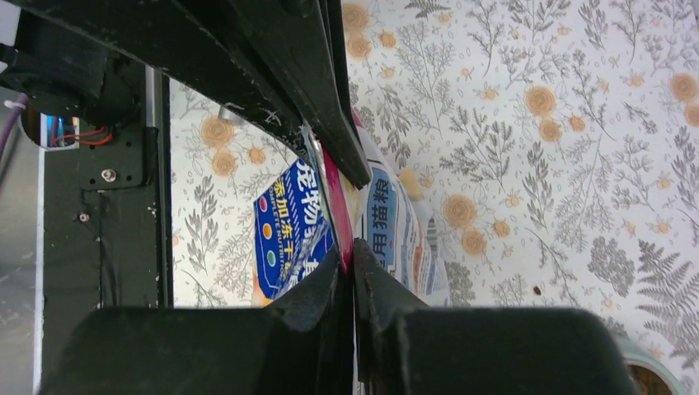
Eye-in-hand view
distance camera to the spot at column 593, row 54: 0.468 m.
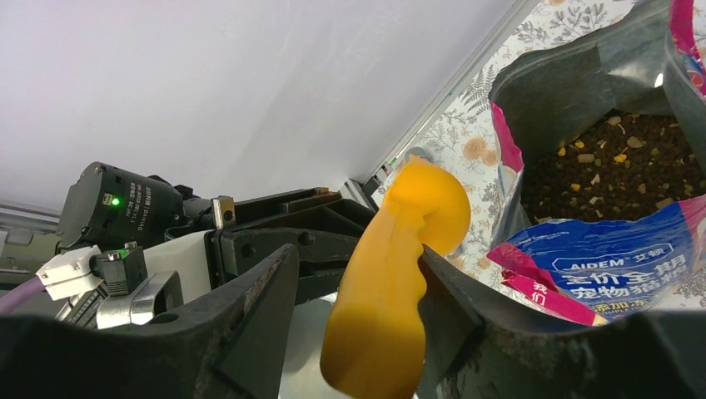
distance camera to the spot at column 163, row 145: 0.651 m.
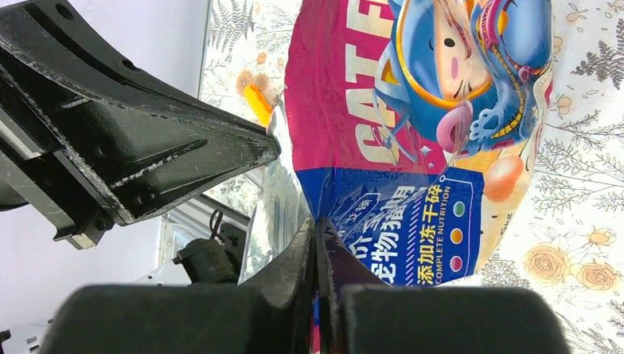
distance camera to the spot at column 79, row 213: 0.162 m.
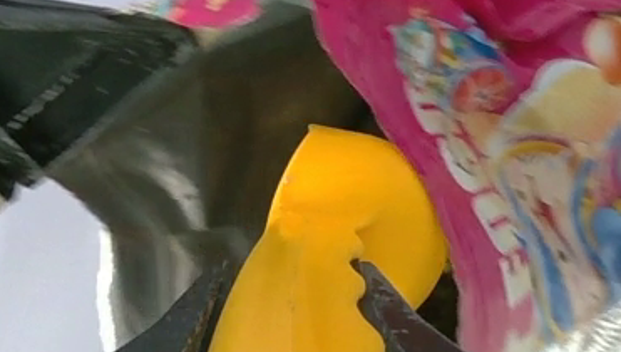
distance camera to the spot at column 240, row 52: 0.278 m.
